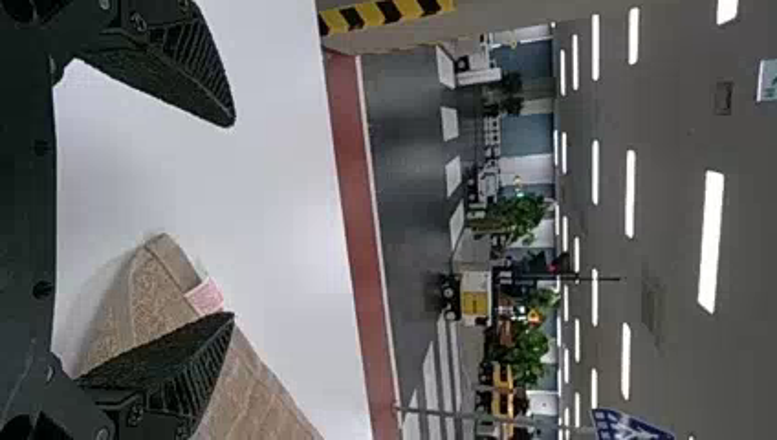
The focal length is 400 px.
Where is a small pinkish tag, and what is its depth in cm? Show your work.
Pixel: (204, 297)
Edge pixels: (198, 287), (215, 310)
Apparent span = √((215 - 198)² + (310 - 287)²) = 29 px
Actual span ≈ 2.0 cm
Depth = focal length × actual span / apparent span = 400 × 2.0 / 29 = 27.6 cm
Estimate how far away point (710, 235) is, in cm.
341.2
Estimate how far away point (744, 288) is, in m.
2.987
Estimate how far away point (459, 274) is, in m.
6.201
